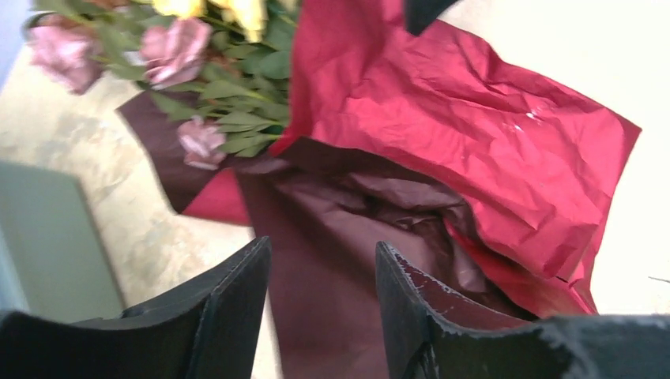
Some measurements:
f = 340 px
Operator: For my lab report, what is the width of the pink bloom at 173,46?
Robot: 44 millimeters
